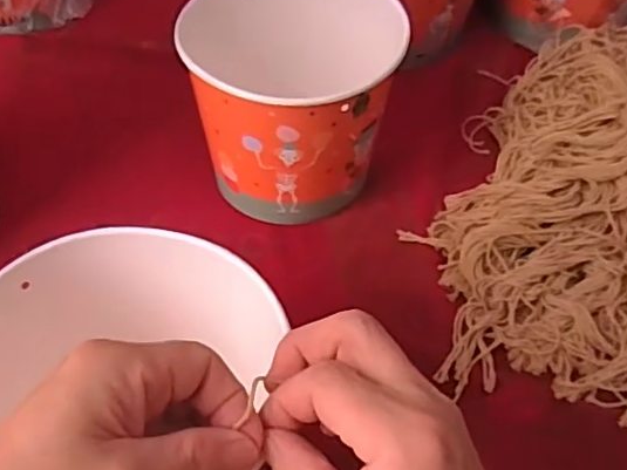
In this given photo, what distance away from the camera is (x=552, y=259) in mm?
489

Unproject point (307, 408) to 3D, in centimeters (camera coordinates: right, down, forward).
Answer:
(-0.3, 6.7, 25.1)

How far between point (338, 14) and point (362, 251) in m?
0.180

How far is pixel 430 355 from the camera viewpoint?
45.5 centimetres

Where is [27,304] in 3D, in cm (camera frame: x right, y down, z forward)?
(-15.6, 3.8, 34.5)

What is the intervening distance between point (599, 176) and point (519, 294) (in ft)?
0.373

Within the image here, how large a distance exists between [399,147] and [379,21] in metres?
0.123

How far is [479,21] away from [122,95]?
363 mm

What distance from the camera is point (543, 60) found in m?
0.599

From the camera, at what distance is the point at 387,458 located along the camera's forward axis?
22.6 cm

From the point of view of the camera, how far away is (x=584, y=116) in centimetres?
53.0

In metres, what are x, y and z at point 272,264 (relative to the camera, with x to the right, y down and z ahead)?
(-0.034, 0.025, 0.511)

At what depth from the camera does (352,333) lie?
26.3cm

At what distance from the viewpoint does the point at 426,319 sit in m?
0.472

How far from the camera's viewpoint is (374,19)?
506mm

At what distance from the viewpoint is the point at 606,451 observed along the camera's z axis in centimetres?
41.5

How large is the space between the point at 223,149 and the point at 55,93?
9.89 inches

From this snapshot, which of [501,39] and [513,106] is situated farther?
[501,39]

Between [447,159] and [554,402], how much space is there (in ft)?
0.769
